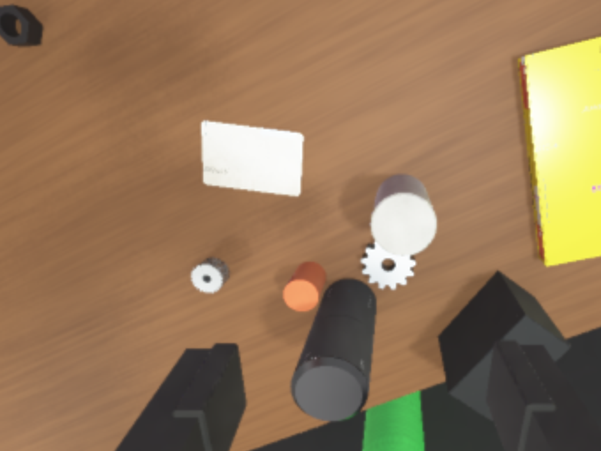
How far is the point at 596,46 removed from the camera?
10.21 inches

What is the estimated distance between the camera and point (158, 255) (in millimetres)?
416

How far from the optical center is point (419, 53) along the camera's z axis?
0.31m

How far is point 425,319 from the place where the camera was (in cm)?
37.0

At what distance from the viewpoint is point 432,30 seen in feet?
0.99

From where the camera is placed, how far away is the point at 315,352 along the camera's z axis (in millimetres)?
264

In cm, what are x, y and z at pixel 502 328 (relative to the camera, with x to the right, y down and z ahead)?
(15.8, 8.0, 27.6)

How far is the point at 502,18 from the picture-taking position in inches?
11.32

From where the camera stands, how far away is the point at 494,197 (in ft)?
1.06

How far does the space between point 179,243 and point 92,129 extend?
0.12 meters

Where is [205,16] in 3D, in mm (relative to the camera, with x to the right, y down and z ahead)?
(-65, -159, 343)

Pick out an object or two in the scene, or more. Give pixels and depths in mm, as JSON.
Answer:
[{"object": "can", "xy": [338, 354], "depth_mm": 257}, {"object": "card", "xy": [251, 158], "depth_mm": 366}, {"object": "box", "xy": [488, 326], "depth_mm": 296}, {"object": "gear", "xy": [386, 271], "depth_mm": 351}, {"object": "cylinder", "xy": [403, 216], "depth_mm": 267}]
